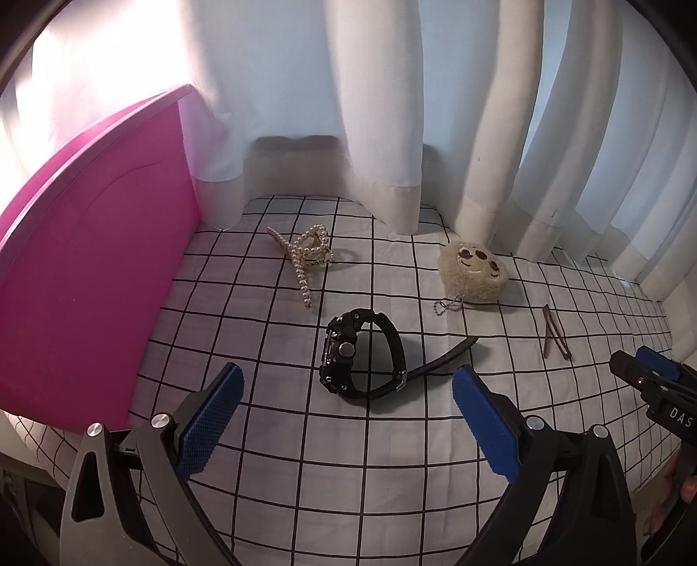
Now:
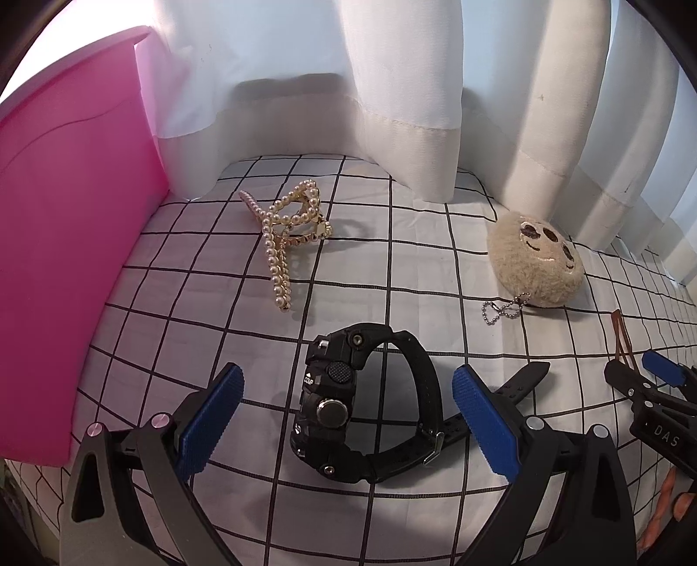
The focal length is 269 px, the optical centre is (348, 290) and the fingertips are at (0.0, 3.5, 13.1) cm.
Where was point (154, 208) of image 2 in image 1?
[192, 234]
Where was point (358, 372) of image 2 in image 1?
[355, 344]
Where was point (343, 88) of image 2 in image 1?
[338, 148]
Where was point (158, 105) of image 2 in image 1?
[197, 152]
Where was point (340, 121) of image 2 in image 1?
[335, 172]
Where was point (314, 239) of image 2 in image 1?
[323, 262]
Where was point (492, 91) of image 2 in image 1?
[449, 149]
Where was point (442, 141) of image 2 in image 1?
[408, 194]
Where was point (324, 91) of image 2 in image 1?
[324, 148]
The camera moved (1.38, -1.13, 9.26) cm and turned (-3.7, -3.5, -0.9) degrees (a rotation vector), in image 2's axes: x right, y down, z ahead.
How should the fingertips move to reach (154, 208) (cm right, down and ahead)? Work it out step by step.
Match in image 1: (192, 234)
Lens distortion: too large to triangulate
Depth by eye: about 20.4 cm
Right of the camera: about -19.1 cm
Down from the camera: about -8.1 cm
From the fingertips = (right, down, depth) - fingertips = (-19.1, -8.1, 20.4) - (0.0, 3.5, 13.1) = (-19.1, -11.6, 7.3) cm
Between the fingers? no
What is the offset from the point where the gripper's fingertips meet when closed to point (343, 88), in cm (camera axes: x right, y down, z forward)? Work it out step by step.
Match in image 1: (338, 148)
Lens distortion: too large to triangulate
Depth by eye: about 18.9 cm
Right of the camera: about -0.5 cm
Down from the camera: about -18.0 cm
From the fingertips = (right, down, depth) - fingertips = (-0.5, -18.0, 18.9) - (0.0, 3.5, 13.1) = (-0.5, -21.5, 5.8) cm
Between the fingers? no
